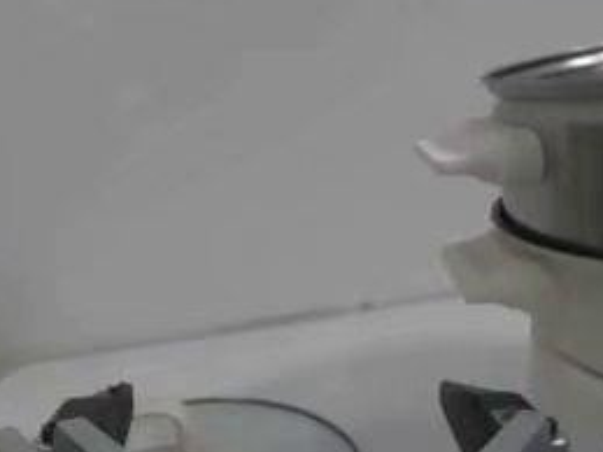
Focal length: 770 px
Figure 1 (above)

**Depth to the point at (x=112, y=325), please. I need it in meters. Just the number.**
0.747

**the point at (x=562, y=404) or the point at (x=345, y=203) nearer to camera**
point at (x=562, y=404)

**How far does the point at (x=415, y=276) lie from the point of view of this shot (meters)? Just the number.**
0.746

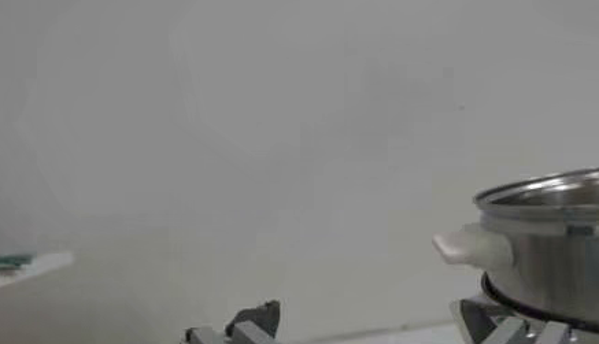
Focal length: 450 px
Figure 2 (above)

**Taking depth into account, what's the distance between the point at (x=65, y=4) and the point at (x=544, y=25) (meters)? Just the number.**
0.702

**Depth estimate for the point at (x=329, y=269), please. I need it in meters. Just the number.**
0.689

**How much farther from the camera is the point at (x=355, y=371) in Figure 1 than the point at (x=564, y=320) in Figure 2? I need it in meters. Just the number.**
0.367

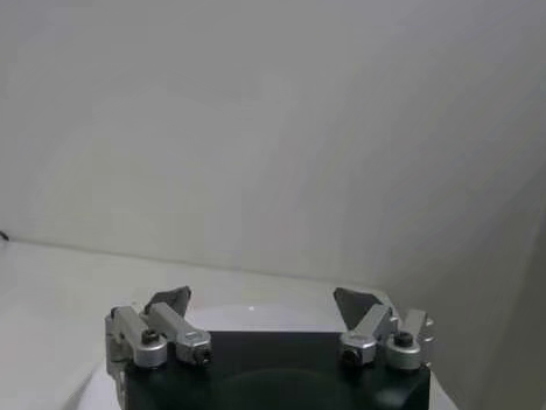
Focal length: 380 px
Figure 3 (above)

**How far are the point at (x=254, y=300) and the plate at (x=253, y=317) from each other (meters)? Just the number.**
0.085

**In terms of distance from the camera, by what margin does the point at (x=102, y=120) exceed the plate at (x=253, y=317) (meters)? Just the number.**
0.125

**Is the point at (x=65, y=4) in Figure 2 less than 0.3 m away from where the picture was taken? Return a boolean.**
false

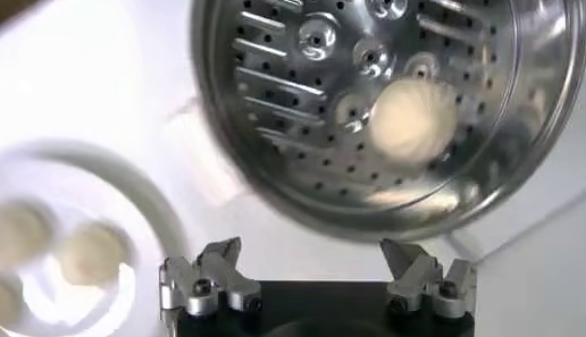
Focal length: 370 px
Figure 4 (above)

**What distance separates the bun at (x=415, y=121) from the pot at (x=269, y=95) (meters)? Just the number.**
0.130

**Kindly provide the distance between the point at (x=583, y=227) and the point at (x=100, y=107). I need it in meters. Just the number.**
0.675

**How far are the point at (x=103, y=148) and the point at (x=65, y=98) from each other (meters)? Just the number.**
0.076

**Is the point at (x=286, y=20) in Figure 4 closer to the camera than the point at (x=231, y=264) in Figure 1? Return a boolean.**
true

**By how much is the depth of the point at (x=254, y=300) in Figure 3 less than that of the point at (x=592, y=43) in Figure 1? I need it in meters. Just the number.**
0.143

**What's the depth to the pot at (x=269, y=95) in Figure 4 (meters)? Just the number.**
0.338

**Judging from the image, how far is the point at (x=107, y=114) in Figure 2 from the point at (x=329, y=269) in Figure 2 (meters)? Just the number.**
0.409

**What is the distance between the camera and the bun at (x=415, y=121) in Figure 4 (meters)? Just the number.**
0.308

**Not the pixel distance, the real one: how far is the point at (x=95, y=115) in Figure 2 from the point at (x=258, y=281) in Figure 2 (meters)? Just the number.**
0.351

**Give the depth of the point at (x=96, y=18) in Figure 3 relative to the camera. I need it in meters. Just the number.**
0.560

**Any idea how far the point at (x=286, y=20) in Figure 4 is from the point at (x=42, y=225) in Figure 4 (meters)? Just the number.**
0.401

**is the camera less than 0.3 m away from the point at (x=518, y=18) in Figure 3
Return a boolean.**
false

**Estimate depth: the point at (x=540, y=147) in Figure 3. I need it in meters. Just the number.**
0.585

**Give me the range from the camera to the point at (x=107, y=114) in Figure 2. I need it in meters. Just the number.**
0.716

